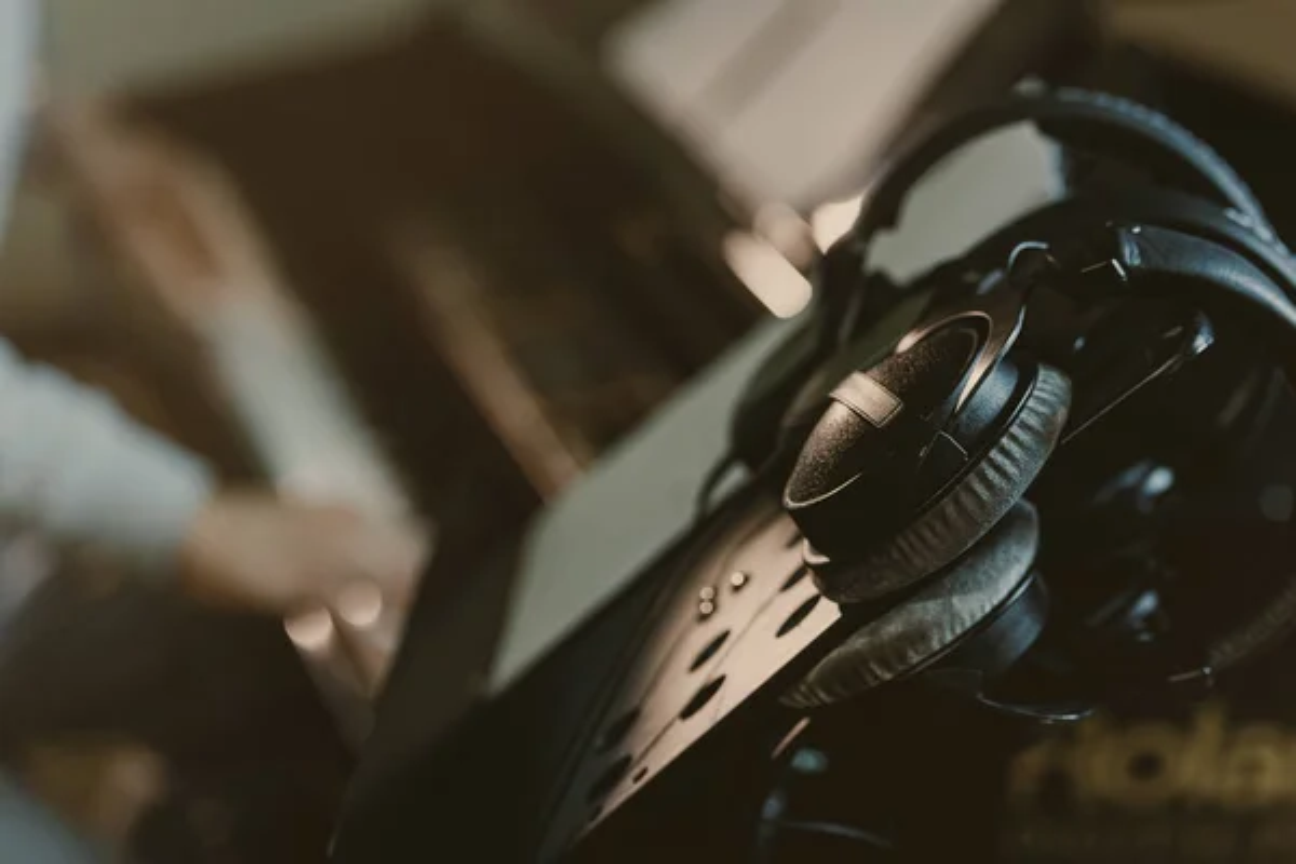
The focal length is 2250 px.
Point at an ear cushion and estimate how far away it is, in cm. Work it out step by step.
Pixel: (927, 616)
Edge pixels: (795, 707), (1037, 534)
Apparent size = sqrt((1037 - 795)^2 + (707 - 534)^2) = 297 px
Actual size: about 9.4 cm
Depth = focal length * actual size / apparent size = 2250 * 9.4 / 297 = 71.2 cm
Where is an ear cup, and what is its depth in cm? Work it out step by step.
Pixel: (960, 502)
Edge pixels: (837, 601), (1070, 402)
Apparent size = sqrt((1070 - 837)^2 + (601 - 402)^2) = 306 px
Actual size: about 9.4 cm
Depth = focal length * actual size / apparent size = 2250 * 9.4 / 306 = 69.1 cm
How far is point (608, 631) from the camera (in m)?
0.85
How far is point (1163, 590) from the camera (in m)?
0.82
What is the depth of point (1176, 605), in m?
0.82
